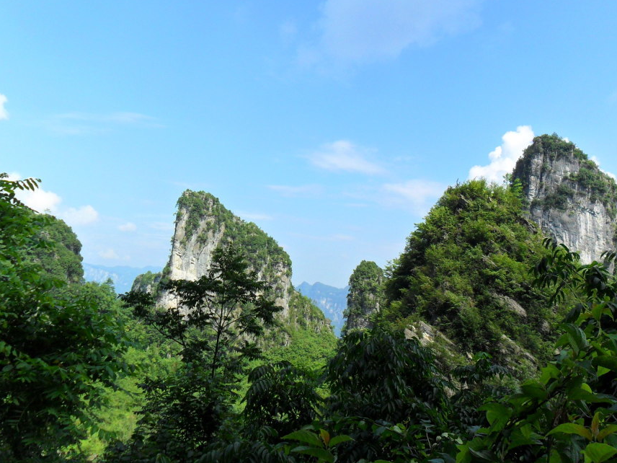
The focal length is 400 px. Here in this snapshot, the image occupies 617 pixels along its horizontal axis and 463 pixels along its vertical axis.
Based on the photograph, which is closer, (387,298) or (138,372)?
(138,372)

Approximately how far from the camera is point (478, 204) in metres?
19.4

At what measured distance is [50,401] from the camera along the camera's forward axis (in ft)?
13.4

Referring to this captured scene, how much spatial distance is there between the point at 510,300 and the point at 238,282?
37.7 ft

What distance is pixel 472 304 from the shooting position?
610 inches

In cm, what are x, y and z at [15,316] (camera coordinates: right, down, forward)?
(-296, 87, 430)

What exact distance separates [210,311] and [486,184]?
15764 mm

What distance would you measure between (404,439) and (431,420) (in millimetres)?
880

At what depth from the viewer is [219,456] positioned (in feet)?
7.74

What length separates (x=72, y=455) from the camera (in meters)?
5.80

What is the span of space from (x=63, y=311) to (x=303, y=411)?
269cm

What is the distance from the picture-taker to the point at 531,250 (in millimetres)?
18221

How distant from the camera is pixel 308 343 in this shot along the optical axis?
47526 mm

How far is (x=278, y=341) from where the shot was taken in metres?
41.8

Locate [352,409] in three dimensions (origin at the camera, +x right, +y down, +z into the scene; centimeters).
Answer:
(35, 142, 323)

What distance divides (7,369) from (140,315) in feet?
19.4

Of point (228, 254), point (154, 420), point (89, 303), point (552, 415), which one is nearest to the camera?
point (552, 415)

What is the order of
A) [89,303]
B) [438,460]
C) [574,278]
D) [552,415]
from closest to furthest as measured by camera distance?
[552,415] → [438,460] → [574,278] → [89,303]

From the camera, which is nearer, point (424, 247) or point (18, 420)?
point (18, 420)

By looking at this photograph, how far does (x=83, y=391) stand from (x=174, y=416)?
2.54 meters

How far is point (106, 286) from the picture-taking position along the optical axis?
38.8 meters

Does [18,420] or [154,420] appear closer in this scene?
[18,420]

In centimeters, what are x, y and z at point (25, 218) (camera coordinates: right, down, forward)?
(-328, -16, 489)
